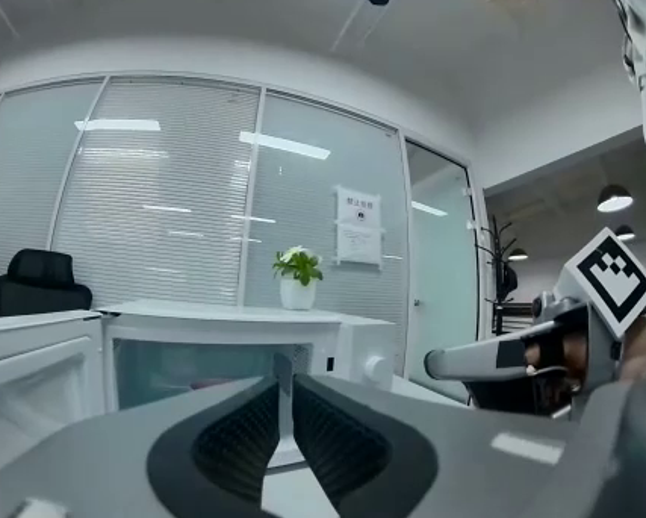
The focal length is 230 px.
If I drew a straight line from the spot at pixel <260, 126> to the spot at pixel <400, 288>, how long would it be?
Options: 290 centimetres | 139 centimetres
139 centimetres
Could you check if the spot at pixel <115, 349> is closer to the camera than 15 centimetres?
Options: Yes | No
No
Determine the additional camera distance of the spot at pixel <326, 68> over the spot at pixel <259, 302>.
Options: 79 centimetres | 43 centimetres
43 centimetres
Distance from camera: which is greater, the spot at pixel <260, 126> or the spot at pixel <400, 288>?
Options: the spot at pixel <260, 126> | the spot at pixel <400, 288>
the spot at pixel <400, 288>
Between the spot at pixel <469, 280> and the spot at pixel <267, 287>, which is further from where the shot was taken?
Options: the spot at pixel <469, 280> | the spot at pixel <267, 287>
the spot at pixel <469, 280>
